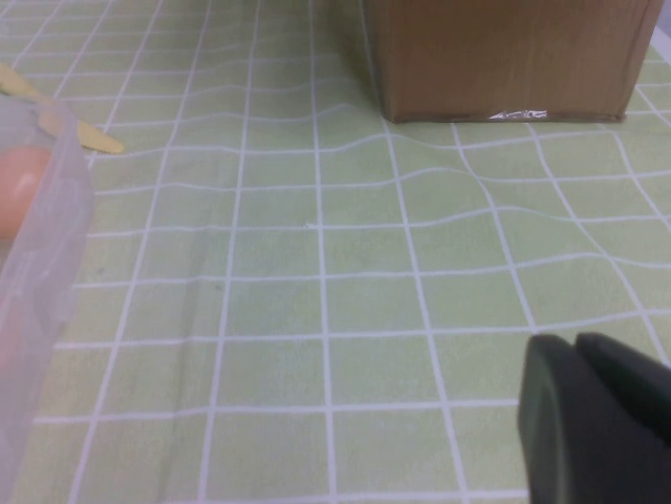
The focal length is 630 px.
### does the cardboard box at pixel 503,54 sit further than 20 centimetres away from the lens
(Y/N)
Y

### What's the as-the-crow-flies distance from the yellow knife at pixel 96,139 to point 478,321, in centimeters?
~28.0 centimetres

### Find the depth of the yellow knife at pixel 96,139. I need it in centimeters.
~42.5 centimetres

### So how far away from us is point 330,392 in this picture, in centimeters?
~27.1 centimetres

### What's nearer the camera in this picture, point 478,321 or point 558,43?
Point 478,321

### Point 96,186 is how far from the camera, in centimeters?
~39.3 centimetres

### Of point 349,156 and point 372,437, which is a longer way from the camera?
Point 349,156

